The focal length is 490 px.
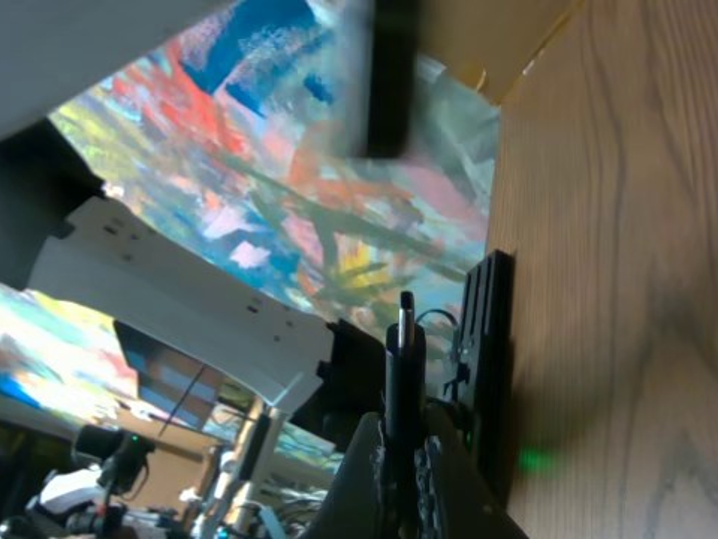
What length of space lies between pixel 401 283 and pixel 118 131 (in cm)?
75.3

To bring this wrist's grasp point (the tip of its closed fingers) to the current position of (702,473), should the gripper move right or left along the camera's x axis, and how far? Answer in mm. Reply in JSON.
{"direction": "right", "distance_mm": 165}

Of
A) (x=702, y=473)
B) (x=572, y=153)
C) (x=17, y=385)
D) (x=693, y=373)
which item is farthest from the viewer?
(x=17, y=385)

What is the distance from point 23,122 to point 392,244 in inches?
36.66

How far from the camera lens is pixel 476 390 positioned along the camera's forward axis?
41.4cm

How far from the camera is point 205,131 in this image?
1.020 m

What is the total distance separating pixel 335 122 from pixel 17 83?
2.265 ft

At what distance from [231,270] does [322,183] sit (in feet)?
1.805

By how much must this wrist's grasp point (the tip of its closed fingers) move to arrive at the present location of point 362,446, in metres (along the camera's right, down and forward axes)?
(-0.005, -0.005, -0.015)

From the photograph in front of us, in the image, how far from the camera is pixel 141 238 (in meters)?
0.325

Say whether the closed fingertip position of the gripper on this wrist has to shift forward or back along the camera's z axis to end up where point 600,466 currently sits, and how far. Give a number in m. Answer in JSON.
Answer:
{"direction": "forward", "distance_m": 0.196}

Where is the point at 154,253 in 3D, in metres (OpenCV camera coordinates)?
(-0.133, -0.010, 0.325)

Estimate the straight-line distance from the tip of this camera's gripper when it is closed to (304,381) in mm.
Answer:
257

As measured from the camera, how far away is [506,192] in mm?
595

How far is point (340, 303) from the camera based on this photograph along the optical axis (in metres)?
1.457

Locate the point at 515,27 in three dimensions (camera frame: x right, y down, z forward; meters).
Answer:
(0.220, -0.340, 0.665)

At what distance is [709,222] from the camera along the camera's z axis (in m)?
0.283

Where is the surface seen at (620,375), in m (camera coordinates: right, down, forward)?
(0.170, 0.069, 0.305)

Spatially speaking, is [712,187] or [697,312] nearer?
[697,312]

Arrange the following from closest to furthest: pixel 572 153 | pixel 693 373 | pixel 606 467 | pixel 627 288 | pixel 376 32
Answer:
pixel 376 32
pixel 693 373
pixel 606 467
pixel 627 288
pixel 572 153

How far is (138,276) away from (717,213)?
14.16 inches

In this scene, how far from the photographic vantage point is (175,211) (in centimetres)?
130.5

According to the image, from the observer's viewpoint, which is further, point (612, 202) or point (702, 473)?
point (612, 202)

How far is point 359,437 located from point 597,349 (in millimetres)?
304

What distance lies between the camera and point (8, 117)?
26.1cm

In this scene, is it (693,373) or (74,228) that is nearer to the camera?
(693,373)

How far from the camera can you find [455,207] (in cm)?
99.5
